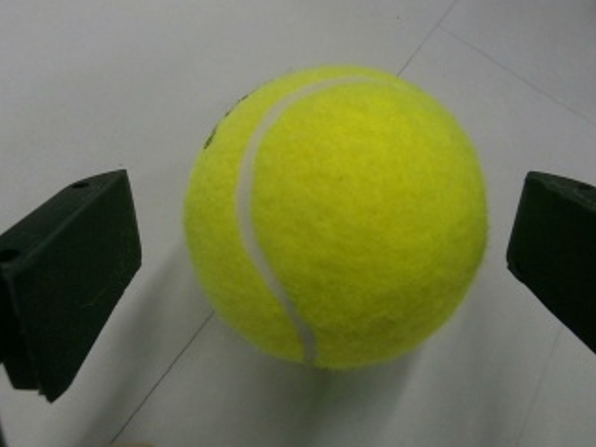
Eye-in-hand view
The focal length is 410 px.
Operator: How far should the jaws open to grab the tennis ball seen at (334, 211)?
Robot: About 0.057 meters, judging by the image.
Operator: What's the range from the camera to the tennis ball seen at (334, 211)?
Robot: Its depth is about 0.064 meters.
